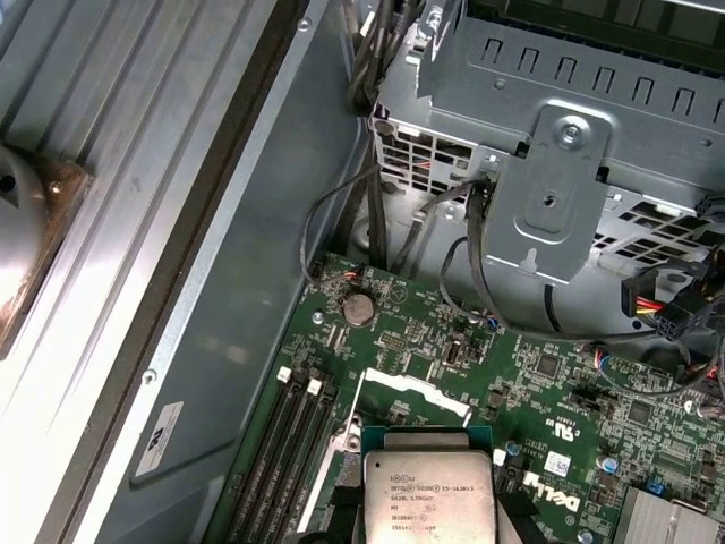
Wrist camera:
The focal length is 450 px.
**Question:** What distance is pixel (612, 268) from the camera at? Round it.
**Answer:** From where the picture was taken, pixel (612, 268) is about 30 centimeters away.

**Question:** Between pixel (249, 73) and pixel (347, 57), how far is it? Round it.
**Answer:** As the crow flies, pixel (347, 57) to pixel (249, 73) is 9 centimeters.

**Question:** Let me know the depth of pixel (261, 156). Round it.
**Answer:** Pixel (261, 156) sits 16 centimeters from the camera.

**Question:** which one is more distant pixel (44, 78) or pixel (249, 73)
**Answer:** Between pixel (44, 78) and pixel (249, 73), the more distant from the lens is pixel (44, 78).

